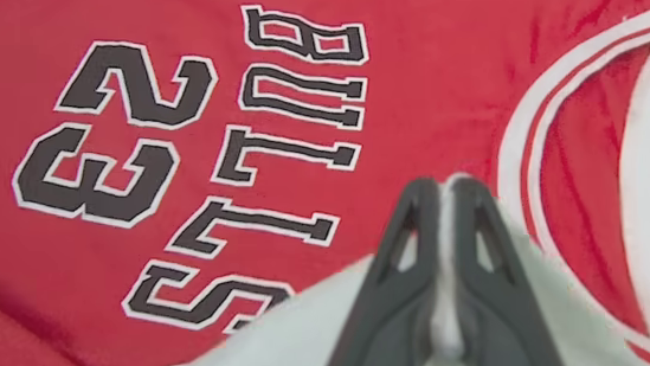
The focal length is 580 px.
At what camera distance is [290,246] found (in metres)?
0.231

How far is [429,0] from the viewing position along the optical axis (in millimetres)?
271

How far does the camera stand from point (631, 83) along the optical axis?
0.218 m

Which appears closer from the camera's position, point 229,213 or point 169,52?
point 229,213

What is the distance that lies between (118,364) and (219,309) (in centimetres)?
4.1

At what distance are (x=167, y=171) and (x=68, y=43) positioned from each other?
11.1cm

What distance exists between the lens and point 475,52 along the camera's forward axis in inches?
9.79

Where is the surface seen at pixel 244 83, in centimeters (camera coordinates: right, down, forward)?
(-3.5, -4.6, 27.6)

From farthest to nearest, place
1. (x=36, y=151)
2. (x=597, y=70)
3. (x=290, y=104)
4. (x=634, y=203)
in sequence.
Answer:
1. (x=36, y=151)
2. (x=290, y=104)
3. (x=597, y=70)
4. (x=634, y=203)

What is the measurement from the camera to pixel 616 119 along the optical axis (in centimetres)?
21.2

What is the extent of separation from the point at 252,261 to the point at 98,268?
6.6 centimetres

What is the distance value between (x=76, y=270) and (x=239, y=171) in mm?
75

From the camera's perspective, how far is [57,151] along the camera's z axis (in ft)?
0.959

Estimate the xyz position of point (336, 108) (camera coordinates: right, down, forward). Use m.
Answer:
(0.005, -0.033, 0.255)

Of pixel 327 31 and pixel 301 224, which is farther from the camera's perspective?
pixel 327 31

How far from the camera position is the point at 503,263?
0.080 metres

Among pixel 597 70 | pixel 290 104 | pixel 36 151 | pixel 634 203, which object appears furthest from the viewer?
pixel 36 151

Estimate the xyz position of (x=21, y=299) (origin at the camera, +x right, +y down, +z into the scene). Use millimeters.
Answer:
(-119, 46, 261)

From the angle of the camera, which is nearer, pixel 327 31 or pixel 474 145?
pixel 474 145

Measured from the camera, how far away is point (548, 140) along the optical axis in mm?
218

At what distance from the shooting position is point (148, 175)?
0.269m

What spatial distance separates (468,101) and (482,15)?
0.161 feet

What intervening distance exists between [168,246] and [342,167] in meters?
0.075
